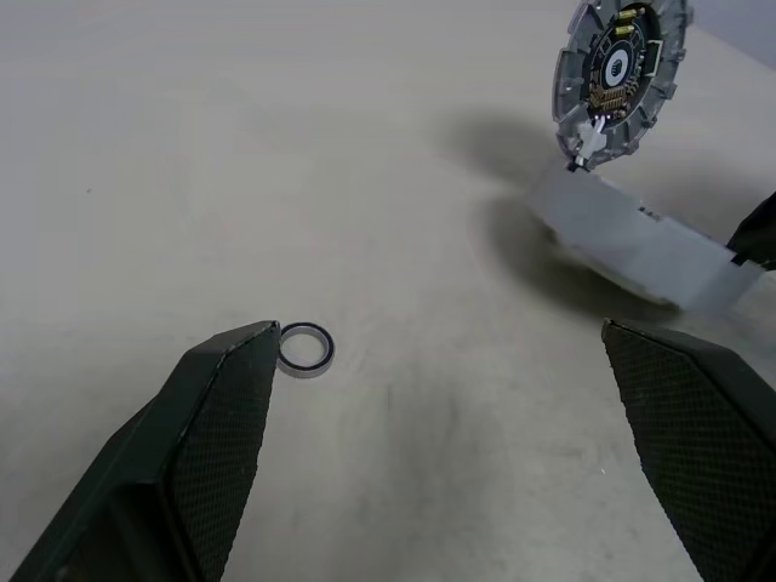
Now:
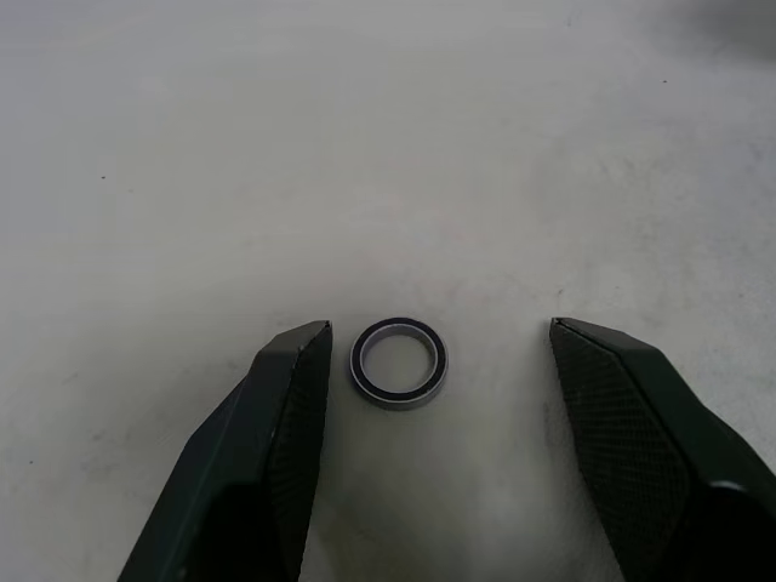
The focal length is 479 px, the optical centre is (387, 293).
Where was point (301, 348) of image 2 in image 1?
on the gripper
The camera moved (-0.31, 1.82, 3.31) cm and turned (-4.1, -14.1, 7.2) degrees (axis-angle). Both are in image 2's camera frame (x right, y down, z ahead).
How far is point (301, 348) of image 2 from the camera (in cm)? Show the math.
In image 1: it moves with the camera, so can't triangulate
Depth: about 7.9 cm
